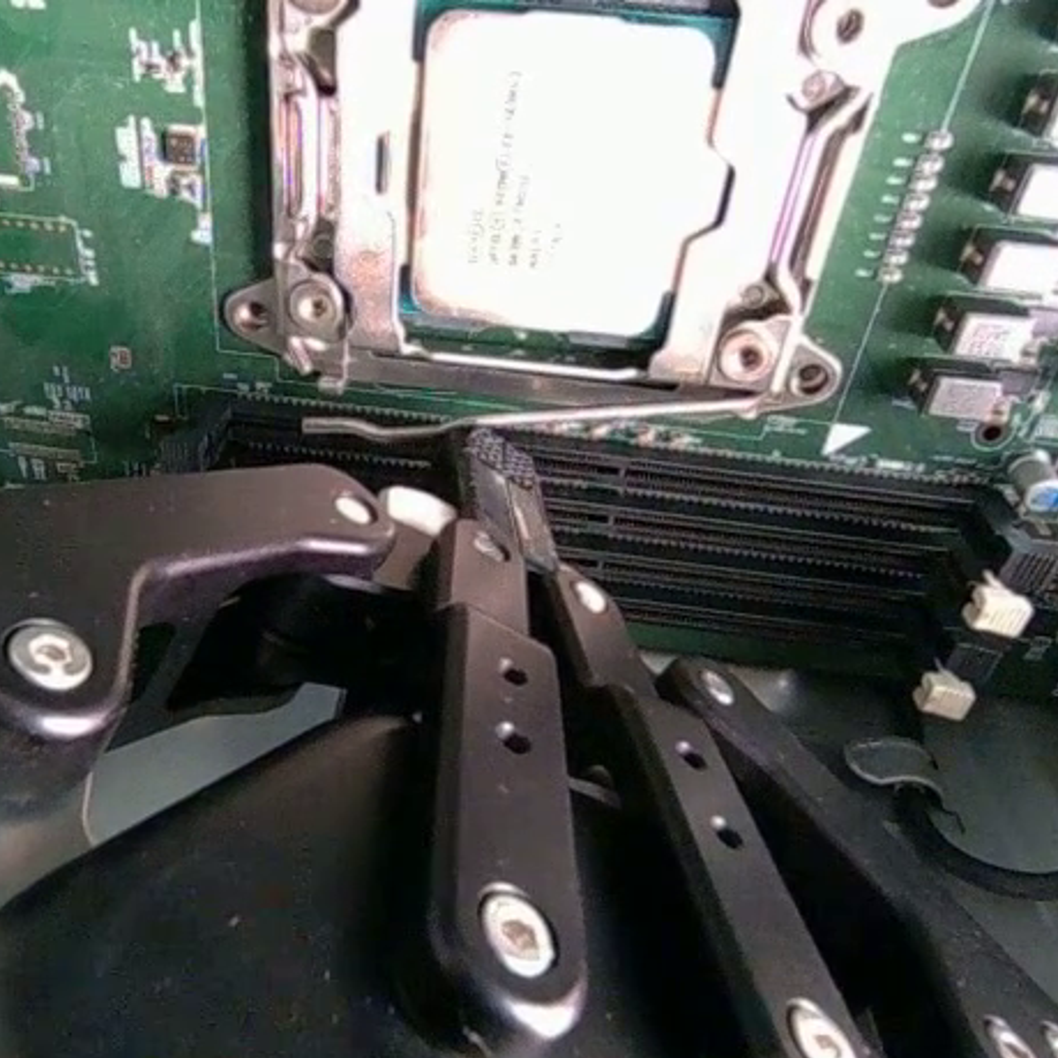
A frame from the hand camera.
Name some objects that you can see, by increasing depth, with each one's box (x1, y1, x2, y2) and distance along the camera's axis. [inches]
metal CPU socket bracket: [226, 0, 982, 415], 4.7 in
white plastic connector: [963, 574, 1035, 638], 5.8 in
white plastic connector: [913, 668, 977, 721], 6.2 in

